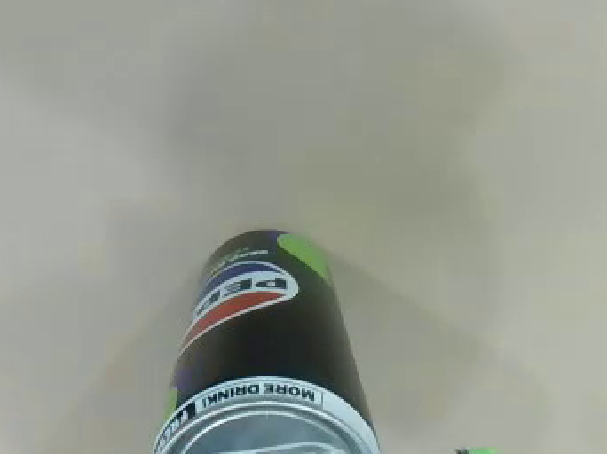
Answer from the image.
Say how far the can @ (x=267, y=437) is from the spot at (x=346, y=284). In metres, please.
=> 0.160
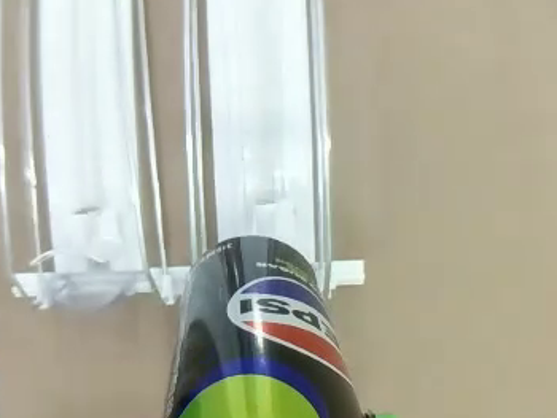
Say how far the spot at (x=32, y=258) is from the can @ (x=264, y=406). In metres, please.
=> 0.322
